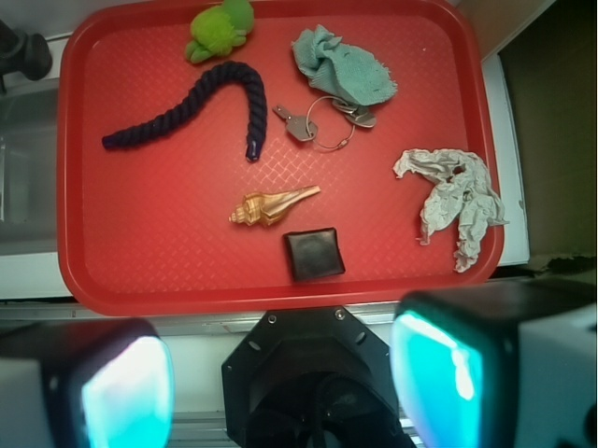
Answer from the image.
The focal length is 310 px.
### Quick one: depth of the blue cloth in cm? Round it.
~30 centimetres

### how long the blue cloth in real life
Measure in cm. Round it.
~11 centimetres

